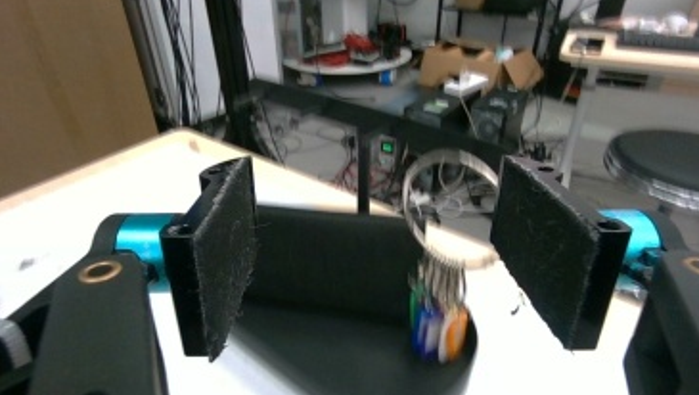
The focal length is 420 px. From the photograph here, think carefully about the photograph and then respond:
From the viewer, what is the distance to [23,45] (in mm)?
1551

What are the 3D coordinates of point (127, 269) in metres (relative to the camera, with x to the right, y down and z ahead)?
(-0.037, 0.012, 0.068)

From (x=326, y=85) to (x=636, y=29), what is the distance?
2.018 meters

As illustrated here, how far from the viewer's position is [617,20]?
1.412m

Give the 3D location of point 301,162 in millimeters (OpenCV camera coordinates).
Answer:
(-235, -172, 2043)

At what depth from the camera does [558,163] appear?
1.917 meters

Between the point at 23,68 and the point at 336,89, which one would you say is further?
the point at 336,89

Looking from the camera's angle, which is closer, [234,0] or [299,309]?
[299,309]

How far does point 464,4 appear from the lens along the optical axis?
289.9 cm

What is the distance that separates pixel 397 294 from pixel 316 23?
2994 mm

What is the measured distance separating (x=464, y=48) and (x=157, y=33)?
1.803 metres

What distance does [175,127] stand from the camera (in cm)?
213.5

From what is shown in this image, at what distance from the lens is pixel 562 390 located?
33.1 cm

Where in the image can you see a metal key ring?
(439,209)

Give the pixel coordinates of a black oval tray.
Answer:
[359, 394]

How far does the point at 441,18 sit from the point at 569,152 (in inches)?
74.63

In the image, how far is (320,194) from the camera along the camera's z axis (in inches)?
23.41

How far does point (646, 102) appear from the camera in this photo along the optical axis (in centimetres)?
156.9

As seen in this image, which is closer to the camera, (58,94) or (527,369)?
(527,369)

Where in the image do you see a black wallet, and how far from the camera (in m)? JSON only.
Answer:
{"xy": [328, 257], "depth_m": 0.387}
